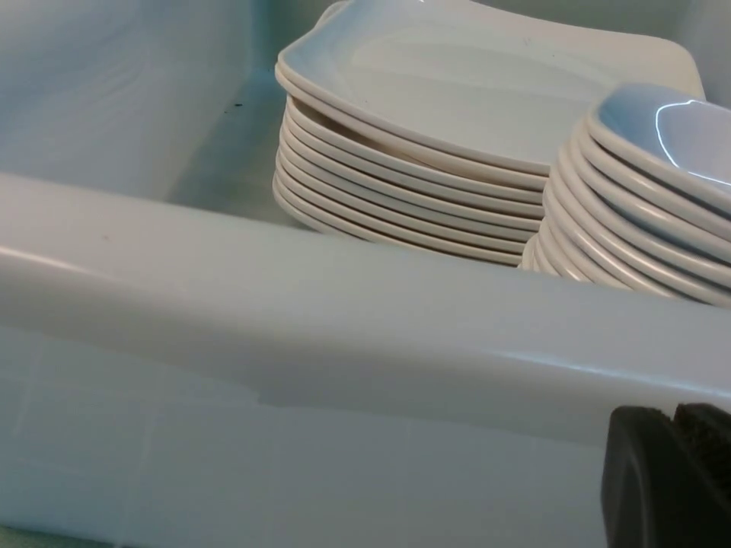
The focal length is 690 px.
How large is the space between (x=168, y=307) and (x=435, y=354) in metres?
0.047

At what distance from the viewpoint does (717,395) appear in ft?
0.381

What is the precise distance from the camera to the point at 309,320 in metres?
0.120

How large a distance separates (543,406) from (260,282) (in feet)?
0.180

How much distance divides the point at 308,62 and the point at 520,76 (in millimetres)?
149

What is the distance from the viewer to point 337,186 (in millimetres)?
349

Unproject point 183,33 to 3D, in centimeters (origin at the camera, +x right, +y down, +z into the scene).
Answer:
(-10.8, -14.4, 42.2)

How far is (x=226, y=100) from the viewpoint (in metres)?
0.518

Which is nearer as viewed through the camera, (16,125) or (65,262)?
(65,262)

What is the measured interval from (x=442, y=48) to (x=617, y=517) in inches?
16.08

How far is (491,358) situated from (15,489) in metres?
0.166

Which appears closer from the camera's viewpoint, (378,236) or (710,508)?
(710,508)

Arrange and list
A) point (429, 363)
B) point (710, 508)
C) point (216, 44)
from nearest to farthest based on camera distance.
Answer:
1. point (710, 508)
2. point (429, 363)
3. point (216, 44)

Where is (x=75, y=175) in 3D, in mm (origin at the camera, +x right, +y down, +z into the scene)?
(-127, -43, 311)

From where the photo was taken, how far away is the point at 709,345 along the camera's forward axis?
12.3 cm

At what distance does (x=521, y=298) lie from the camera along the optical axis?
12.6 cm

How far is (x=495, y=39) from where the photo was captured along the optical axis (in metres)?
0.486

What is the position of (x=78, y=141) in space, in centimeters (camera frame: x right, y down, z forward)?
(-12.6, -5.8, 31.2)

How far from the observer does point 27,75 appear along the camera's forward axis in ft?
0.882

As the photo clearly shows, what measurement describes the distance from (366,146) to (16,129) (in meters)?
0.149

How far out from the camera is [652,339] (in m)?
0.123

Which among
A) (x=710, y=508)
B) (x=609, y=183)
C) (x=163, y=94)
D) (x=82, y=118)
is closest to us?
(x=710, y=508)

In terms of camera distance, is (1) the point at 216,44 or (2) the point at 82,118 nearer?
(2) the point at 82,118
